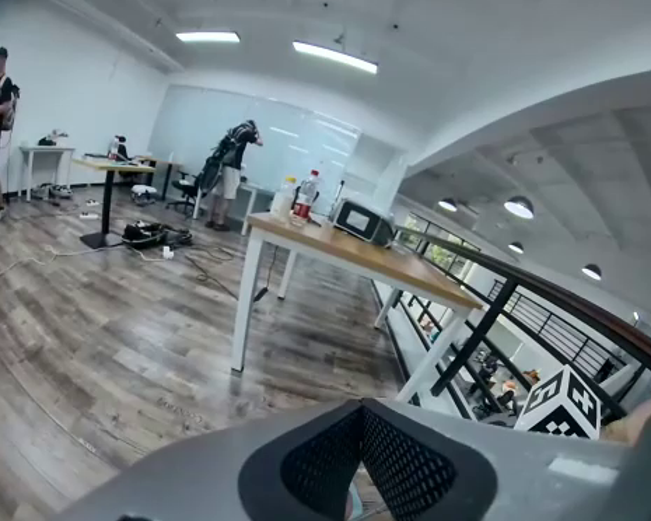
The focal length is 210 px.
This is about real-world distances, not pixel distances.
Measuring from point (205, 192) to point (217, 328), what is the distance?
8.093 ft

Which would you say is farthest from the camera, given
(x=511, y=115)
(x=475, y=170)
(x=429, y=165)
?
(x=475, y=170)

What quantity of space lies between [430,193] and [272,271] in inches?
228.20

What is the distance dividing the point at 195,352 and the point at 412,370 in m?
1.385

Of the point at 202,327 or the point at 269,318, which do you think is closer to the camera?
the point at 202,327

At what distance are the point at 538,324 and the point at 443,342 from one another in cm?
665.0

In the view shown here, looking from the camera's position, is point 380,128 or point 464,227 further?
point 464,227

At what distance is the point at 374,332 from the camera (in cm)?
182.3

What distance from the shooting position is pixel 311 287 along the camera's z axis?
91.53 inches

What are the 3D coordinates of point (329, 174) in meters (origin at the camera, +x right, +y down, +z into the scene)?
(0.050, -1.654, 4.011)

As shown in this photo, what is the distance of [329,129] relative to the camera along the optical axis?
3853mm

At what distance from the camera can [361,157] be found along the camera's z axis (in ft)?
20.142

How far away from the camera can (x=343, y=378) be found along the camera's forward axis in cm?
116.0

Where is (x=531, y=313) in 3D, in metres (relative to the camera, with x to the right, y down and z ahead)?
(6.308, 1.441, 4.540)

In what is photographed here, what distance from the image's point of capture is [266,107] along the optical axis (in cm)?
382.2

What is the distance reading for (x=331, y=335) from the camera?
1.570 m

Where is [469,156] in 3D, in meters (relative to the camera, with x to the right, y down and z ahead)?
(3.270, -2.614, 4.133)

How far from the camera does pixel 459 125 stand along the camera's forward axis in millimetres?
2084

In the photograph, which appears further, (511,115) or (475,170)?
(475,170)

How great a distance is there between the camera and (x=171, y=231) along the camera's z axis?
2151mm

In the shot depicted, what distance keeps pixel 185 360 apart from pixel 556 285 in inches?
70.24

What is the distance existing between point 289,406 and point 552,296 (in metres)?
1.310

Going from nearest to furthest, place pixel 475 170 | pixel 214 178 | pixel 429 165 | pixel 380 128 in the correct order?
pixel 214 178, pixel 429 165, pixel 380 128, pixel 475 170
